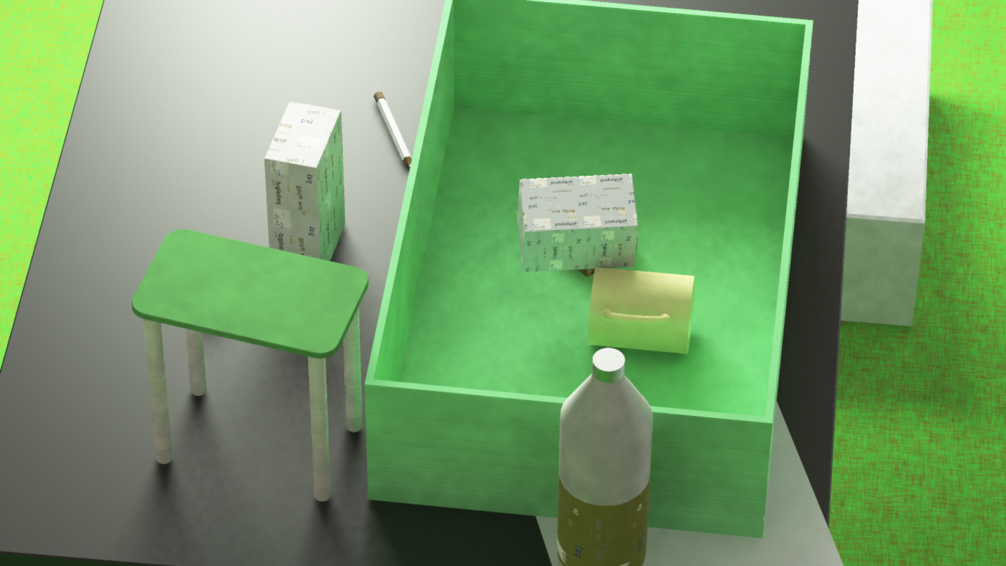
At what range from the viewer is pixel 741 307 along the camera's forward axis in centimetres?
391.0

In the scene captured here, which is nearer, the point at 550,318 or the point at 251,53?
the point at 550,318

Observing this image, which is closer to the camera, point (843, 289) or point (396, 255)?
point (396, 255)

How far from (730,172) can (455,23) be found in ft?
1.13

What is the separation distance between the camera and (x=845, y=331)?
518.3 cm

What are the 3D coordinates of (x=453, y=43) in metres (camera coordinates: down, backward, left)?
(-0.265, -4.055, 0.055)

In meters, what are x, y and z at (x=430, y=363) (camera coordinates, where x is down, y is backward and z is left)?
(0.085, -3.850, 0.076)

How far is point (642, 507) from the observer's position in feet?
11.61

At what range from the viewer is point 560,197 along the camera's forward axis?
381.4 centimetres

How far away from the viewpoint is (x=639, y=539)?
3.57m

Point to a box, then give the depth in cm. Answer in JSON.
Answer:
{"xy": [577, 223], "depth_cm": 379.8}

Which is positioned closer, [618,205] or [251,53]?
[618,205]

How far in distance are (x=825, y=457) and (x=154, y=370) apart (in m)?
0.69

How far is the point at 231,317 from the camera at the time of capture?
11.780 feet

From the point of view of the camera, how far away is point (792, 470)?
12.305 ft

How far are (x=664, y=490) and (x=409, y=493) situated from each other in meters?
0.26

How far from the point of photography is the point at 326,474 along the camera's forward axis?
3691mm

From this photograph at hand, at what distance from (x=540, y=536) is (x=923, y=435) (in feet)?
4.79

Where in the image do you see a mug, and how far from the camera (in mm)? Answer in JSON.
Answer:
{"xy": [641, 310], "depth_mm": 3809}
